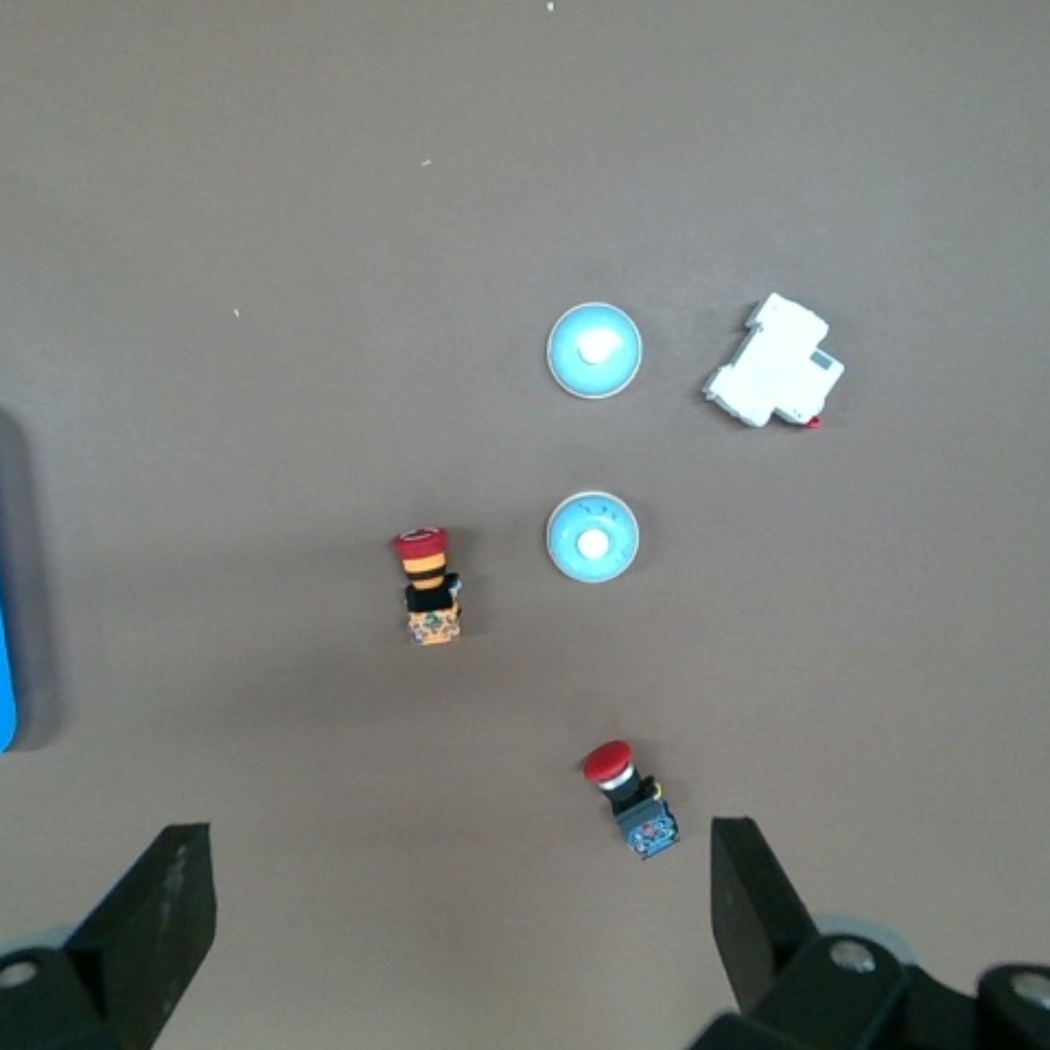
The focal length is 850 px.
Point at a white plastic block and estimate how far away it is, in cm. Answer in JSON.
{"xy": [782, 377], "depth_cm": 54.3}
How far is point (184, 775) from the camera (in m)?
0.645
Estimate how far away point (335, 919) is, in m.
0.655
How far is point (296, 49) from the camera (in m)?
0.564
